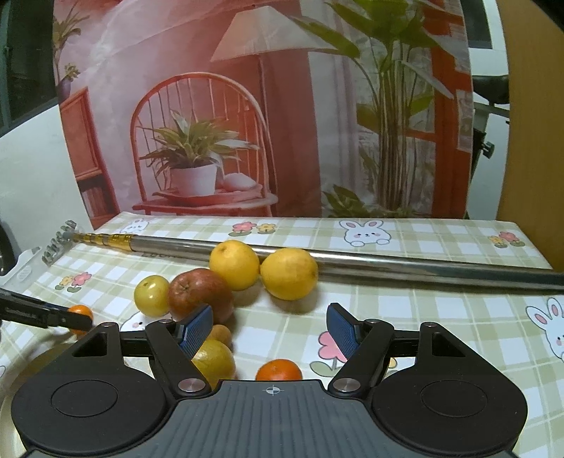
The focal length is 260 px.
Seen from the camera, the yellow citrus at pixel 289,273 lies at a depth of 26 centimeters.
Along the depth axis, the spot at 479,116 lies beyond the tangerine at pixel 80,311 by 33 centimeters.
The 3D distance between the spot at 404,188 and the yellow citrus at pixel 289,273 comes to 46 centimeters.
